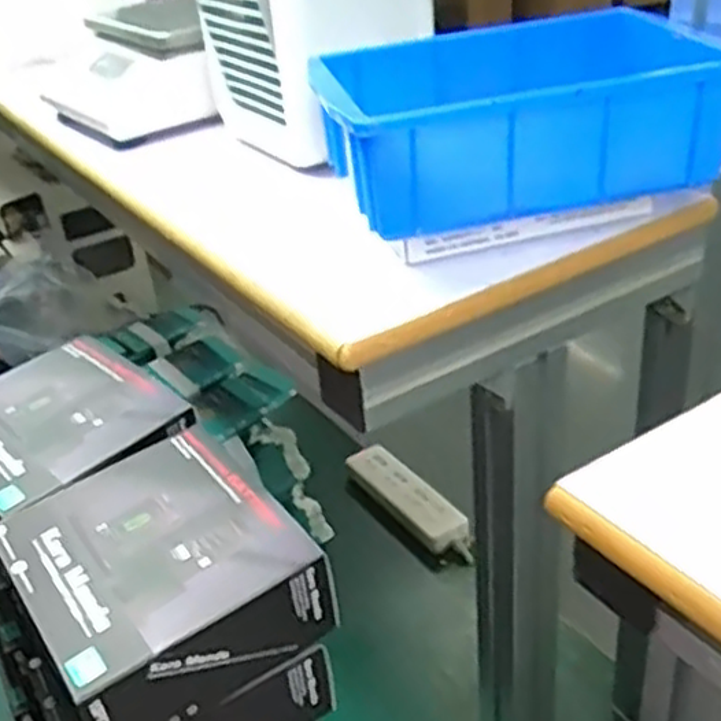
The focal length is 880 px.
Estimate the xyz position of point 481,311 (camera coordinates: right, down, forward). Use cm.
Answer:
(6.1, -2.4, 44.6)

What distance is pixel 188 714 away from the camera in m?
0.50

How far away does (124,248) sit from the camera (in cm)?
137.1

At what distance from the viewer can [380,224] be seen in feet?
1.42

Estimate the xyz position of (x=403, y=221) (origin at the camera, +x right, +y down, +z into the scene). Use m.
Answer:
(0.021, -0.068, 0.433)

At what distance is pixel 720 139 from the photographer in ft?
1.47

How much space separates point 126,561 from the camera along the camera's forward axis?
0.52 m

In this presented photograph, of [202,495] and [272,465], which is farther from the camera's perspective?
[272,465]

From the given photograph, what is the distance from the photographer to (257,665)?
518 mm

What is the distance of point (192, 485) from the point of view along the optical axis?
56.3cm

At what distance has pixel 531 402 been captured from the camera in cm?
50.4

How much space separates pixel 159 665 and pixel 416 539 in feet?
1.75

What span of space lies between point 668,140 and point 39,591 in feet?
1.37

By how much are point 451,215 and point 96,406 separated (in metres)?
0.35

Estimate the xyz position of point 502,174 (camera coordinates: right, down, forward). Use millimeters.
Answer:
(68, -89, 427)

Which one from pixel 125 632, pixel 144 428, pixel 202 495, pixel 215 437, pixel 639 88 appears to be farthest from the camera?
pixel 215 437

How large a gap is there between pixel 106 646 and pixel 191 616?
0.05 meters

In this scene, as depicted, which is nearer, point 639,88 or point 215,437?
point 639,88

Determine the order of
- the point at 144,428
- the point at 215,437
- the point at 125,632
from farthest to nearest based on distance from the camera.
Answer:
the point at 215,437, the point at 144,428, the point at 125,632

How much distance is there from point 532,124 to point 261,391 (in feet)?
1.95

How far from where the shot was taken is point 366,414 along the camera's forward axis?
1.442 ft

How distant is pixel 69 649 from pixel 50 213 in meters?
0.93

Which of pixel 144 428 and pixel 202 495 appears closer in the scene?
pixel 202 495
